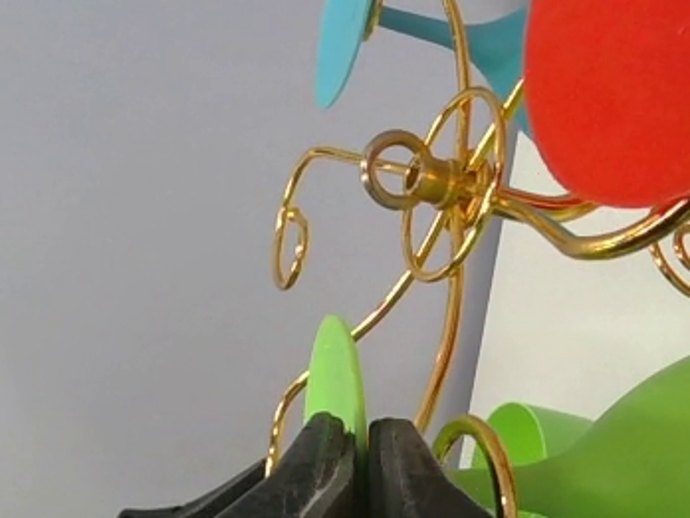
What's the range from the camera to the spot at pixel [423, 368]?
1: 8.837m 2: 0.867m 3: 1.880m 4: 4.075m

2

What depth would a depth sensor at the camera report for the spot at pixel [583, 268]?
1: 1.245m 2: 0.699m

2

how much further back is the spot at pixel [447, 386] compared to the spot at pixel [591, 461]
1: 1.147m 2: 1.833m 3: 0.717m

3

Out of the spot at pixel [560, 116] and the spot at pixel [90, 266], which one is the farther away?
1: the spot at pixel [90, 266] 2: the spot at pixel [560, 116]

1

